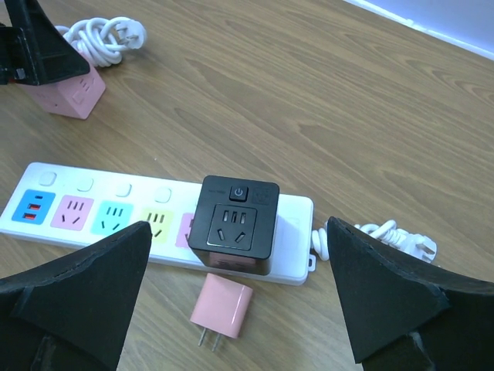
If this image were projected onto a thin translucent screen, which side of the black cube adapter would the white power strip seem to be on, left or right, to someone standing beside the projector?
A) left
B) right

A) left

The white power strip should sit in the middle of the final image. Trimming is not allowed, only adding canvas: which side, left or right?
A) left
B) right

A) left

